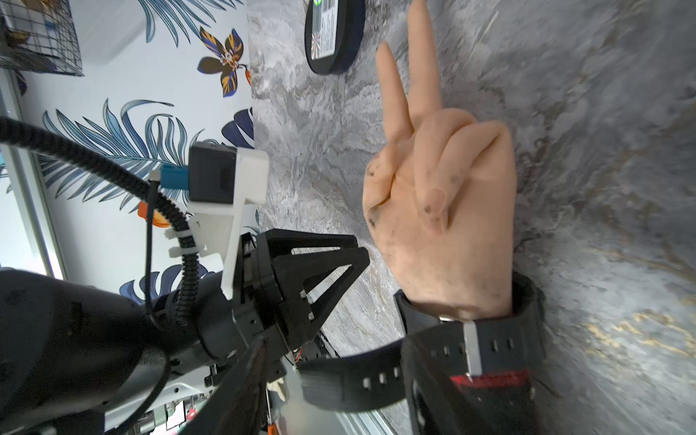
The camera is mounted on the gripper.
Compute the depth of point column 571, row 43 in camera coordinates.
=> Around 11.2 cm.
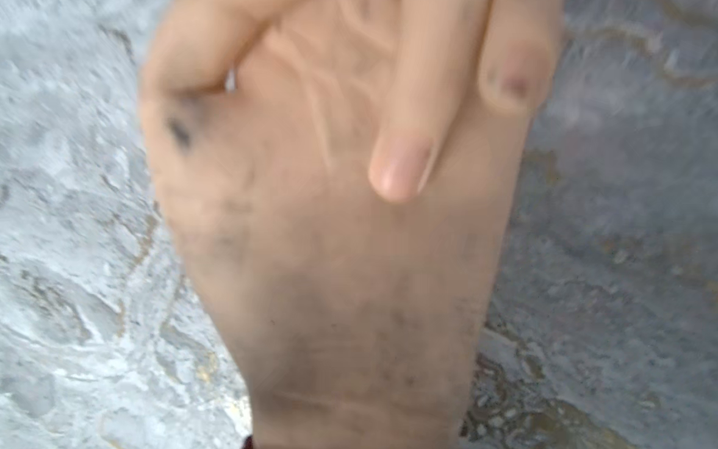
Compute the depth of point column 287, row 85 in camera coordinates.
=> Around 7.7 cm.
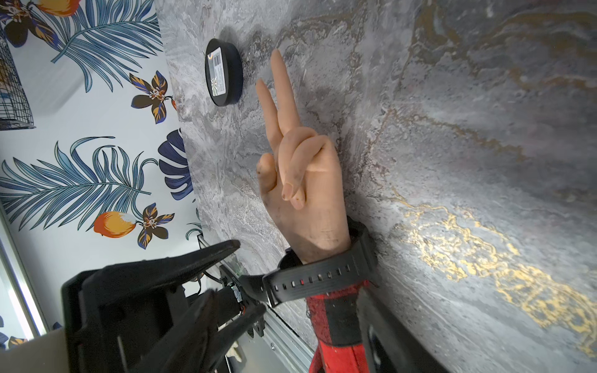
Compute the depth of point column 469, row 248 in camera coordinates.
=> Around 12.9 cm.
